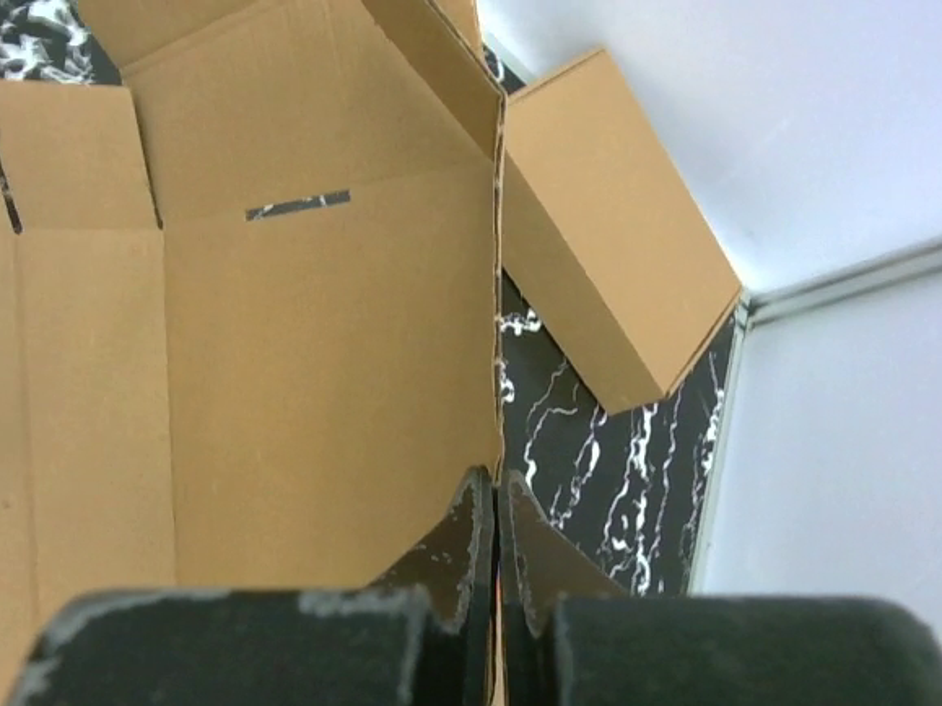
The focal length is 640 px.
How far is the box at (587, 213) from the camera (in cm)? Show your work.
Actual span ≈ 25.7 cm
Edge pixels: (518, 94), (682, 377)
Apparent span = √((682 − 518)² + (377 − 94)²) = 327 px
Distance = focal length × actual span ÷ apparent span = 640 × 25.7 ÷ 327 = 50.3 cm
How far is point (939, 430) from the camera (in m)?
0.55
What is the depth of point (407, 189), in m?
0.22
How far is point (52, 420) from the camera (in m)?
0.28
